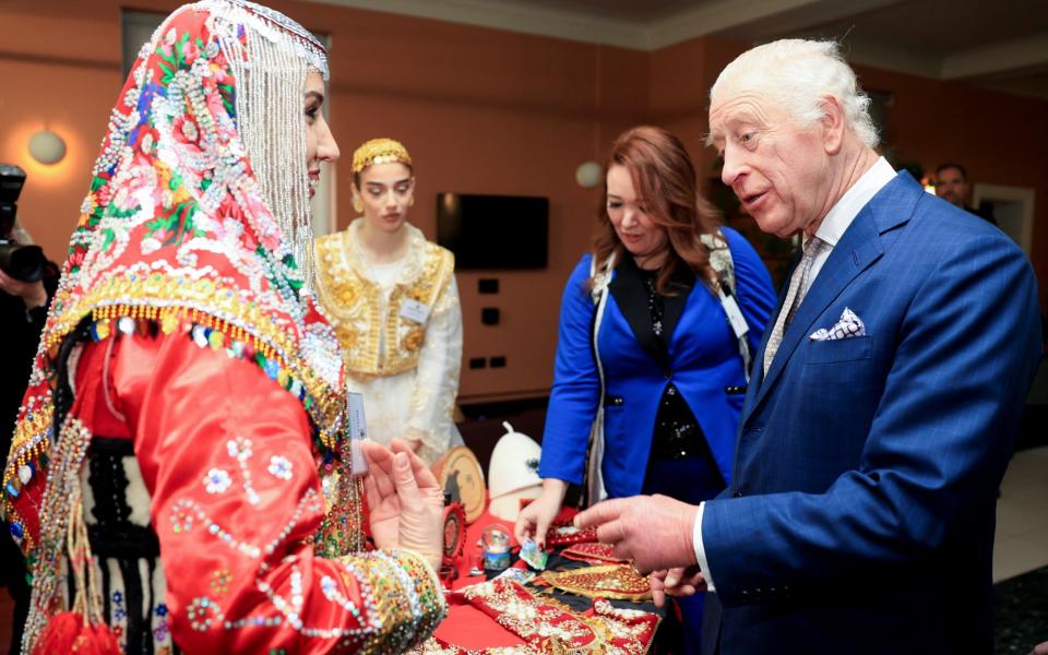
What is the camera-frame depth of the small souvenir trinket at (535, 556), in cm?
174.9
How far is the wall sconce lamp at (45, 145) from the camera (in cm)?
473.2
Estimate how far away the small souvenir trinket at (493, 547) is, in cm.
174.2
